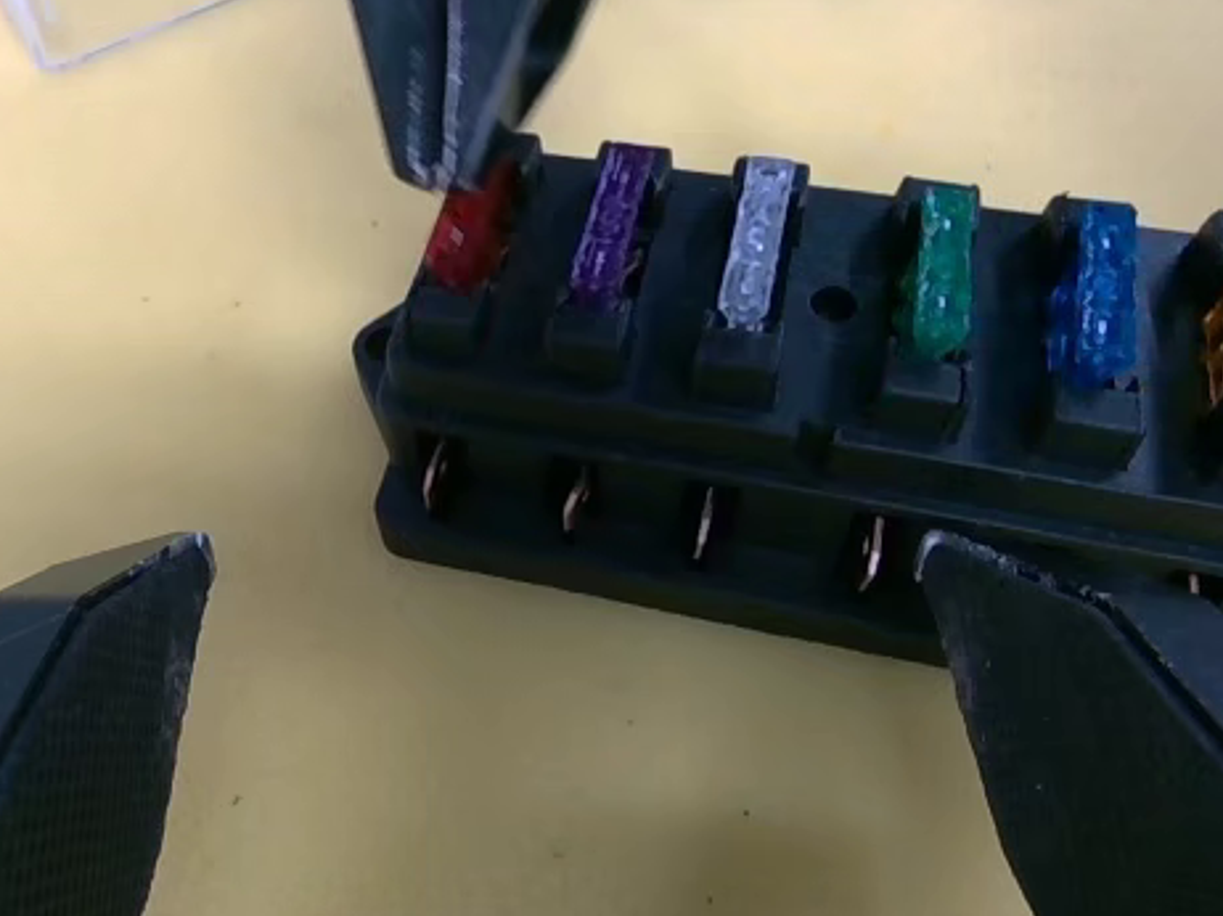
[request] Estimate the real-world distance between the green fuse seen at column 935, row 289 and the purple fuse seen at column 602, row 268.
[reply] Estimated: 33 millimetres.
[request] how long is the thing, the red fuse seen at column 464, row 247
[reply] I'd say 14 millimetres.
